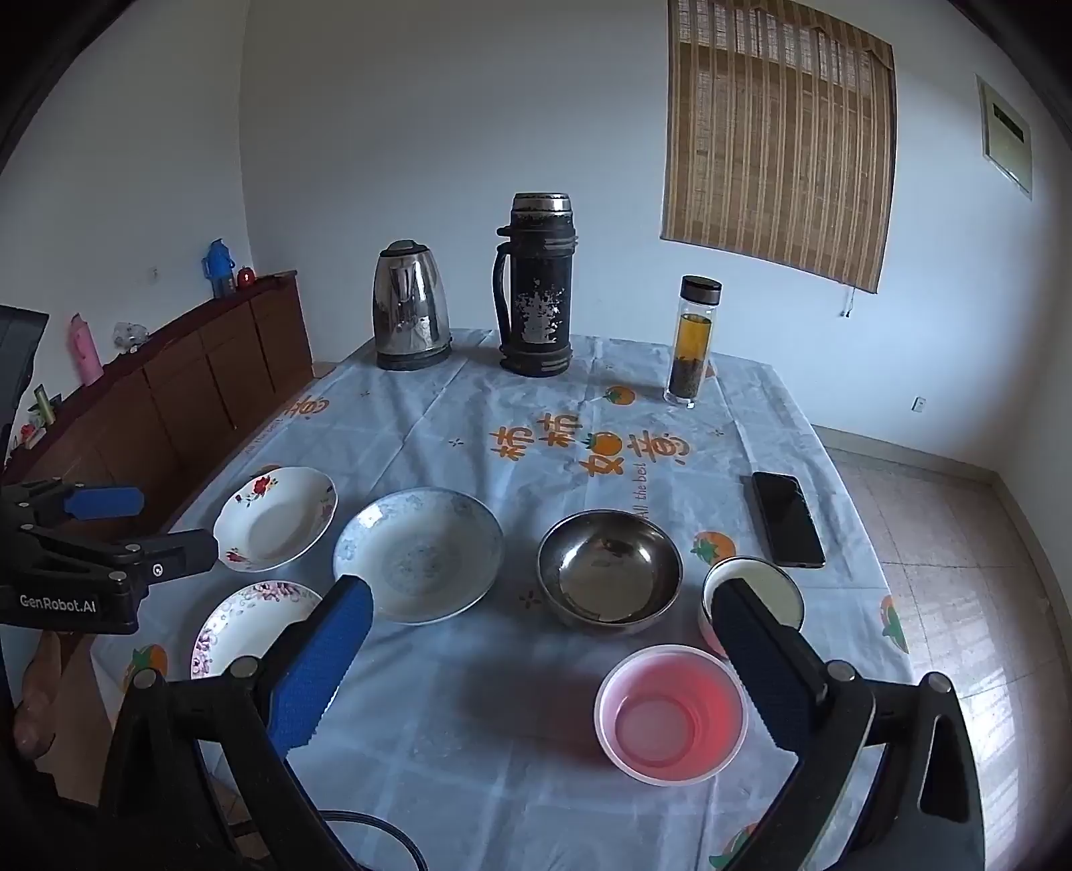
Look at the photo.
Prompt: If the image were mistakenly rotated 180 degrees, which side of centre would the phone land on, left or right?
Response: Left

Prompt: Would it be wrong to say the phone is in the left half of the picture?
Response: Yes

